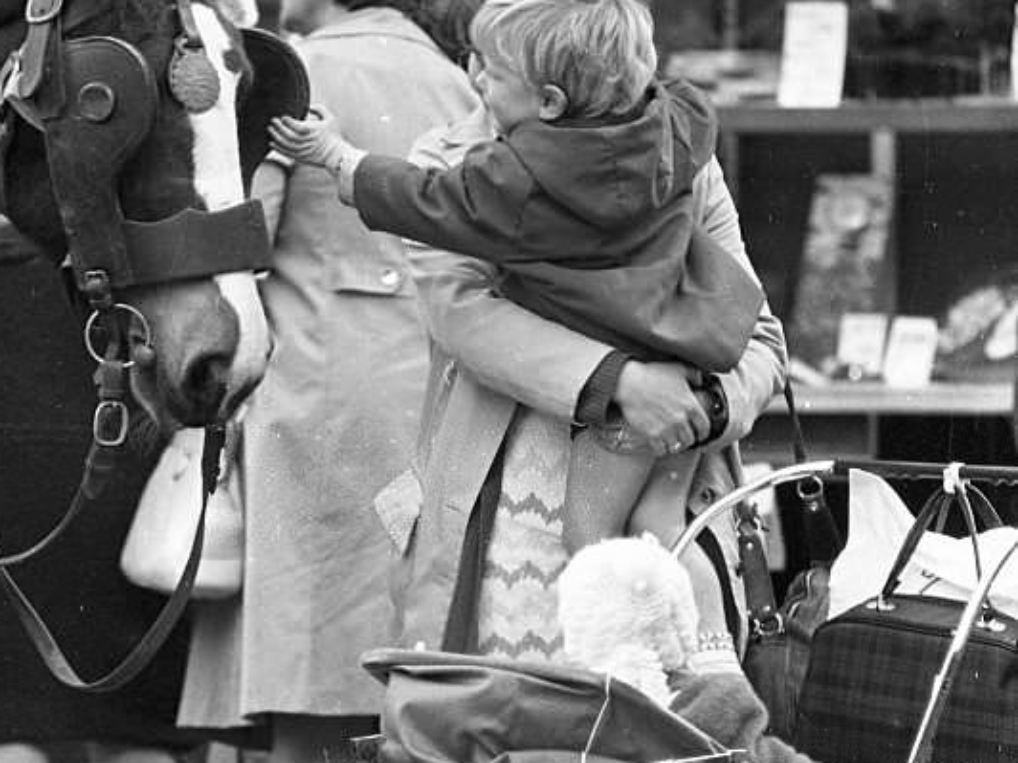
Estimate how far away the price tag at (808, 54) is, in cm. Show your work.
Endpoints: (819, 0), (809, 110)
True size: about 27.7 cm
Size in pixels = sqrt((819 - 809)^2 + (110 - 0)^2) = 110 px
Focal length: about 7450 px
Depth = focal length * true size / size in pixels = 7450 * 27.7 / 110 = 1876.0 cm
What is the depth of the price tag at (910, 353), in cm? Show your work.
Endpoints: (910, 317), (910, 390)
True size: about 18.4 cm
Size in pixels = 390 - 317 = 73 px
Depth = focal length * true size / size in pixels = 7450 * 18.4 / 73 = 1877.8 cm
